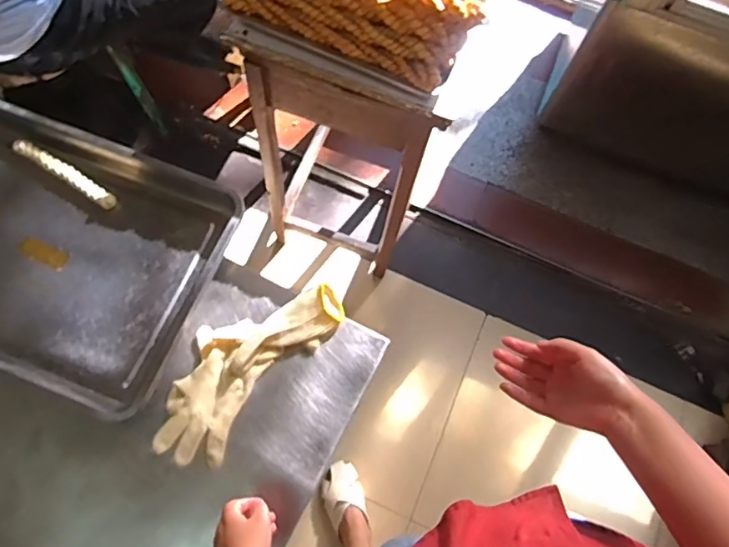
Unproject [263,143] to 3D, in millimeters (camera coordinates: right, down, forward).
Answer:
(-200, -257, 1079)

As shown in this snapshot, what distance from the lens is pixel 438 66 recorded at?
0.79 m

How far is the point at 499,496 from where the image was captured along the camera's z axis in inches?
56.61

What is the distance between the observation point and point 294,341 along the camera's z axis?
811 mm

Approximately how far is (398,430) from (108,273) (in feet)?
2.94

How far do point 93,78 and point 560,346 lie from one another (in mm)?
1521

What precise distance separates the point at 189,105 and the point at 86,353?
1112 millimetres

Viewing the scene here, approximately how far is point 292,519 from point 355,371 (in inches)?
8.80

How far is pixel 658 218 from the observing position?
1.79 m

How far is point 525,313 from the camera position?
1644 millimetres

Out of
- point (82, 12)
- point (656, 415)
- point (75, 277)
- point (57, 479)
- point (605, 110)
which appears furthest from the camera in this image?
point (605, 110)

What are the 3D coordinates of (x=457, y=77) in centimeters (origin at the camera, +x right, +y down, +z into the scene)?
(34.8, -73.6, 203.5)

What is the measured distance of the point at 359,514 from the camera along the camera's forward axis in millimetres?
1291

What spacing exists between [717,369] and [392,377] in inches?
37.58

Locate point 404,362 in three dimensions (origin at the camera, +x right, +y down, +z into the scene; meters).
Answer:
(0.111, 0.248, 1.518)

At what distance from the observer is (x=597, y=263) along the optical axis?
177.0cm

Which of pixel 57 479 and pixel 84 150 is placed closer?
pixel 57 479

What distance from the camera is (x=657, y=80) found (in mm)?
1554

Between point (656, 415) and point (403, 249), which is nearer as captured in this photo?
point (656, 415)

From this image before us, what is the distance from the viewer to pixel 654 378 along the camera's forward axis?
5.343 ft

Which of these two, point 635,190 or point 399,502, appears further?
point 635,190

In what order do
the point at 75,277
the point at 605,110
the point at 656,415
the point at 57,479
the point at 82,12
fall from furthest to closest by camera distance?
1. the point at 605,110
2. the point at 82,12
3. the point at 75,277
4. the point at 57,479
5. the point at 656,415

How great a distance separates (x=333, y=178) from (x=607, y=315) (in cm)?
93.1
